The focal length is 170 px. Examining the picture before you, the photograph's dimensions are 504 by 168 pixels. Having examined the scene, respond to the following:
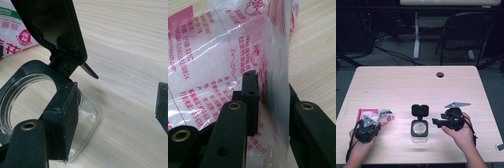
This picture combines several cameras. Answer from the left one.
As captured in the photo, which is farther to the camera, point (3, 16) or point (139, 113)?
point (3, 16)

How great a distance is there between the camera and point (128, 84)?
21.6 centimetres

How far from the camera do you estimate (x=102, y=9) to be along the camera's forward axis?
300 mm

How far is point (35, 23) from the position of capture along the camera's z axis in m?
0.145

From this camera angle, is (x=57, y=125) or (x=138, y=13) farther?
(x=138, y=13)

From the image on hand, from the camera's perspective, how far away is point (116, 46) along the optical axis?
0.251 meters

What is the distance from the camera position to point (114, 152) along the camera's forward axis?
0.184m

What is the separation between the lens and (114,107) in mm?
208

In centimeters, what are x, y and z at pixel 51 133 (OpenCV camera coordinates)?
(-1.4, 2.2, 7.6)

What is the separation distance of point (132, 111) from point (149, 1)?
189 mm

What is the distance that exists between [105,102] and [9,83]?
0.111m

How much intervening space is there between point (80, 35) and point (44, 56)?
0.195 metres

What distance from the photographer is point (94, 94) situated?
0.746ft

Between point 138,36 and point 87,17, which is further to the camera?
point 87,17

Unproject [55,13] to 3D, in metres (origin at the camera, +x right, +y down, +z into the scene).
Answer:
(-0.017, -0.044, 0.110)

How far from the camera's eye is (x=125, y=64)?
0.760 feet

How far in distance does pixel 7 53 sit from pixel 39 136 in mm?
291

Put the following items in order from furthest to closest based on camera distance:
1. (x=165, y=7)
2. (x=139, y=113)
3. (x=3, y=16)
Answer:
(x=3, y=16) → (x=165, y=7) → (x=139, y=113)

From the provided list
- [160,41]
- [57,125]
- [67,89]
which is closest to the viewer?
[57,125]

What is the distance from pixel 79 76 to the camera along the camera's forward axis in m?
0.250

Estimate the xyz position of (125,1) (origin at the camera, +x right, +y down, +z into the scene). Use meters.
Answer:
(0.073, -0.142, 0.290)

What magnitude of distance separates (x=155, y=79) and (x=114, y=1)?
0.174 m

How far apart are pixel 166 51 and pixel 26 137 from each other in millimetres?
212
